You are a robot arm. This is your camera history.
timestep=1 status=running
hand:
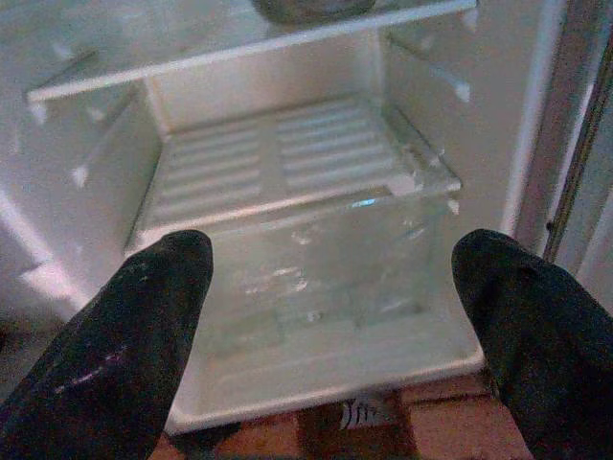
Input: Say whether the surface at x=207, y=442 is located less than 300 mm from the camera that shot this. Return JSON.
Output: {"estimate": false}
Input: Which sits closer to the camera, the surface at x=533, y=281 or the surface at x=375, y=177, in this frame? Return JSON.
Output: {"estimate": "surface at x=533, y=281"}
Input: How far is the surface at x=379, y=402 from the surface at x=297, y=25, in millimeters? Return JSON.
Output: {"estimate_mm": 649}
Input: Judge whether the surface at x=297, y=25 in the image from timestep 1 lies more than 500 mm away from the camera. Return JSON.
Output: {"estimate": false}
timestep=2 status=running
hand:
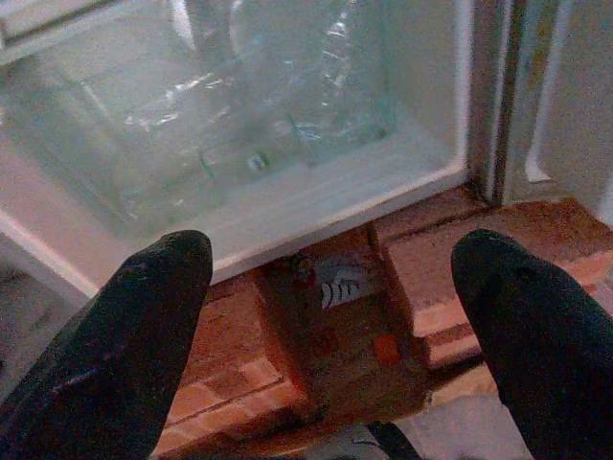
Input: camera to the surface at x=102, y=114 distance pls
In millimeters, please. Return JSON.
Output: {"estimate_mm": 388}
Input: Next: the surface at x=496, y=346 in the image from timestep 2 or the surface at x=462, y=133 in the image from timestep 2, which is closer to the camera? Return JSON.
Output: {"estimate": "surface at x=496, y=346 in the image from timestep 2"}
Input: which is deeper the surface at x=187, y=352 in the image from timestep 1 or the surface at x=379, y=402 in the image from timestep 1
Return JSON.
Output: {"estimate": "surface at x=379, y=402 in the image from timestep 1"}
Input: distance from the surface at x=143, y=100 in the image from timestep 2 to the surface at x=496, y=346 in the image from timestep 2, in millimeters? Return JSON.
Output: {"estimate_mm": 395}
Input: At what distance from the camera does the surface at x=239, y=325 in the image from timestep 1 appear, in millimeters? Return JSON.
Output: {"estimate_mm": 560}
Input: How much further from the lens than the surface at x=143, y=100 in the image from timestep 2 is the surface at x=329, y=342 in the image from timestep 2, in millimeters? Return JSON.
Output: {"estimate_mm": 197}
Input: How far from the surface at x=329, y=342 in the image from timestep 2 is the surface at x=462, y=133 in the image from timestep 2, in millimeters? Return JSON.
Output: {"estimate_mm": 351}
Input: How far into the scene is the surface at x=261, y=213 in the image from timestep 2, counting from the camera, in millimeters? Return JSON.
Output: {"estimate_mm": 437}
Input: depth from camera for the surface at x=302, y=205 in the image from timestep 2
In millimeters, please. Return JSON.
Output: {"estimate_mm": 428}
